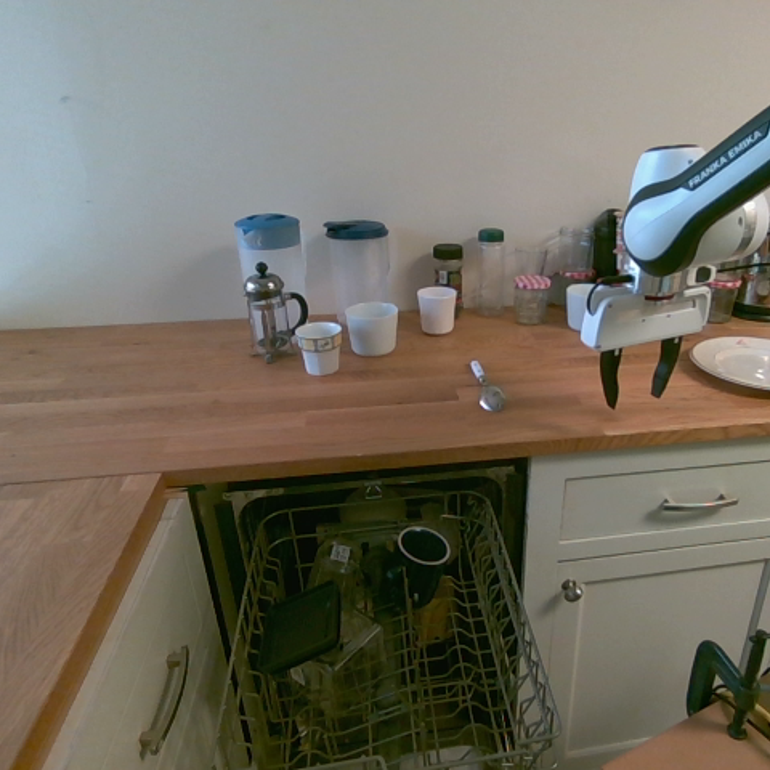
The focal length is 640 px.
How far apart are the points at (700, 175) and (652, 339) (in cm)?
28.5
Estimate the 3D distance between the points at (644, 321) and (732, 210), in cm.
24.6
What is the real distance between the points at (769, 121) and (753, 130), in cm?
1.5
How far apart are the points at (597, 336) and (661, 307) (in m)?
0.107
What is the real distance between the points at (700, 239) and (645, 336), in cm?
22.0
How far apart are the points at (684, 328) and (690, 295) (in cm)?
4.9
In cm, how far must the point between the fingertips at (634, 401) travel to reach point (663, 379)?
5.2
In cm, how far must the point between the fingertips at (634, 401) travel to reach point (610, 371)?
8.5
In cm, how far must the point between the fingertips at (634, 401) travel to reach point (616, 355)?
10.1
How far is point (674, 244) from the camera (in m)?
0.672
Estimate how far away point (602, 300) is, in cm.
82.5
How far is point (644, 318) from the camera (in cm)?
86.0
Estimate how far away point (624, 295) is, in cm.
83.3
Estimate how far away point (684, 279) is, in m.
0.832
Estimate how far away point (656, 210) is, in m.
0.676
